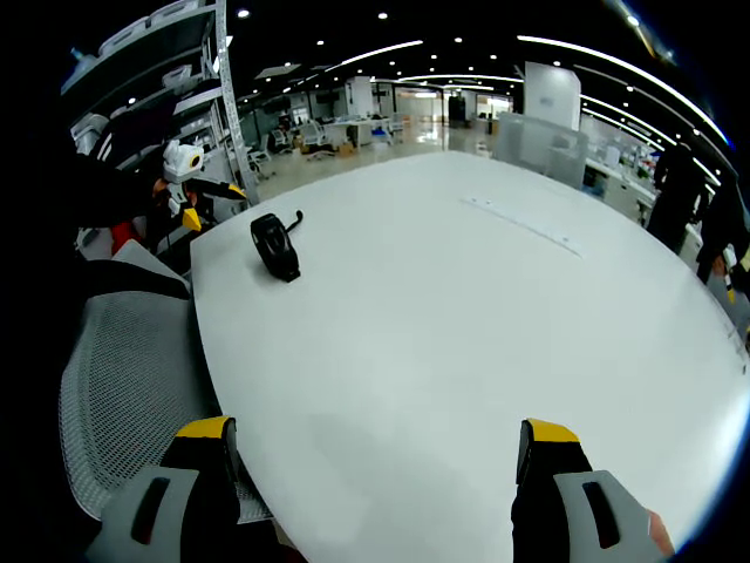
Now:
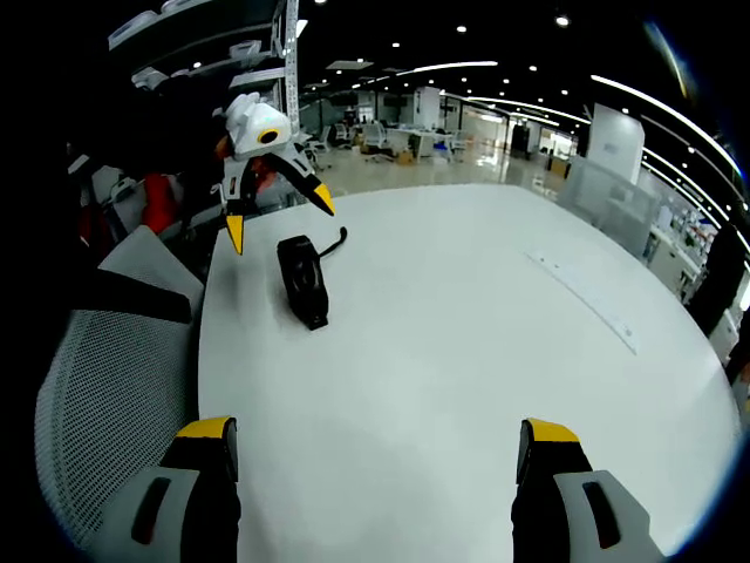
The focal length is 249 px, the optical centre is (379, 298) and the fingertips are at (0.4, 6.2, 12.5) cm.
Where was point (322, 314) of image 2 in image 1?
[294, 268]
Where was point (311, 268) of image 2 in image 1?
[280, 232]
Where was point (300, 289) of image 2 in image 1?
[274, 250]
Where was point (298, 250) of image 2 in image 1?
[267, 223]
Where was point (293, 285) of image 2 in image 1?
[267, 248]
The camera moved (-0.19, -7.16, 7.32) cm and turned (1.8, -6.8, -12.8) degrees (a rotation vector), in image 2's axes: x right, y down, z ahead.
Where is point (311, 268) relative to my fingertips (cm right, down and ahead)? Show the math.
In image 1: (280, 232)
Lens distortion: too large to triangulate
Depth ~ 28.0 cm
Right of the camera ~ -7.9 cm
Down from the camera ~ -3.5 cm
Offset = (right, down, depth) - fingertips = (-7.9, -3.5, 28.0) - (0.4, 6.2, 12.5) = (-8.3, -9.7, 15.5) cm
Between the fingers? no
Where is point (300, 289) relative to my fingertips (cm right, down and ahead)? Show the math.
In image 1: (274, 250)
Lens distortion: too large to triangulate
Depth ~ 27.4 cm
Right of the camera ~ -9.0 cm
Down from the camera ~ -1.0 cm
Offset = (right, down, depth) - fingertips = (-9.0, -1.0, 27.4) - (0.4, 6.2, 12.5) = (-9.4, -7.2, 14.9) cm
Between the fingers? no
